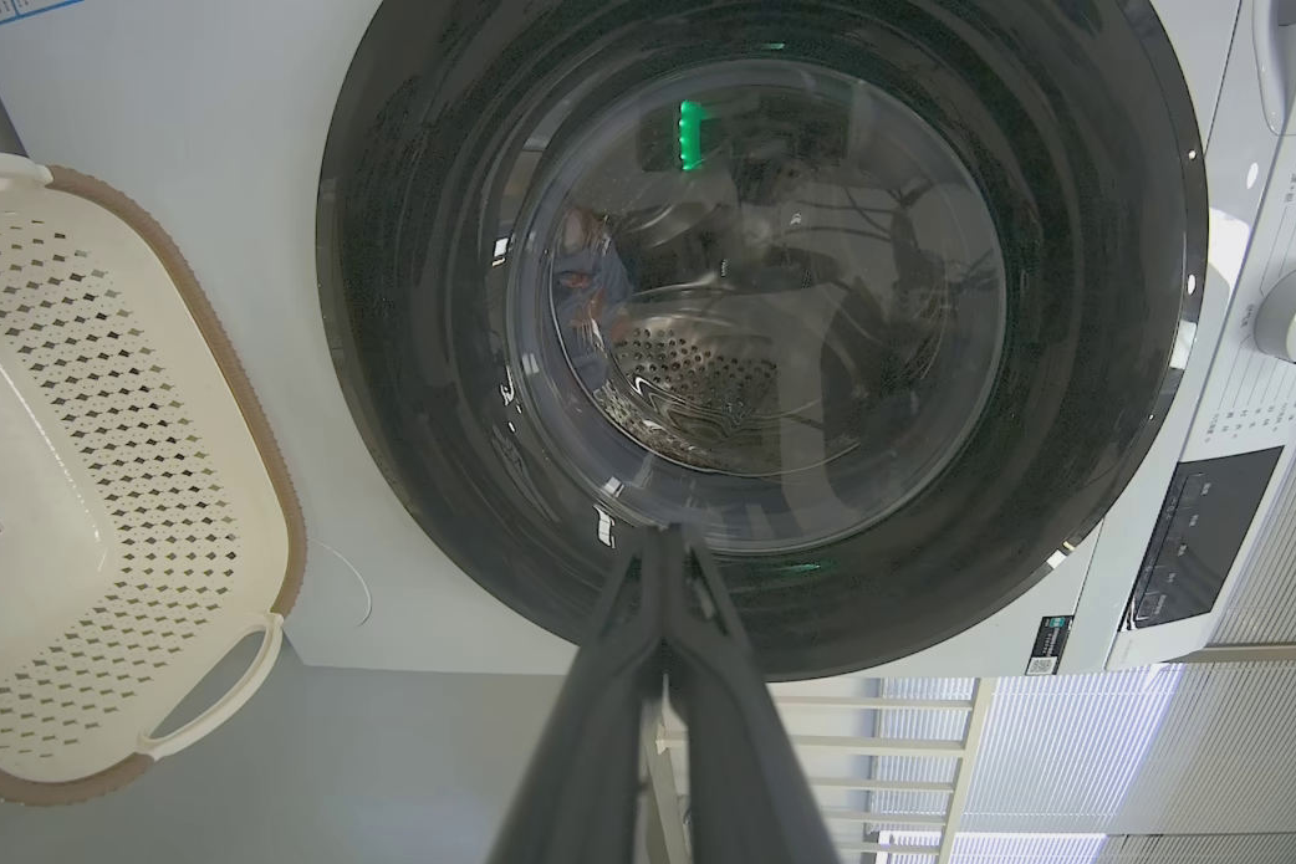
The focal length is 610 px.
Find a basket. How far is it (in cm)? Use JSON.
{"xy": [98, 536], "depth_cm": 40.4}
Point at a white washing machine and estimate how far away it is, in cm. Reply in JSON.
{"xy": [772, 271], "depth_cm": 36.2}
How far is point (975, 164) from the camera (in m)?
0.297
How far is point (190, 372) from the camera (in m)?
0.375
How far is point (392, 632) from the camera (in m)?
0.514
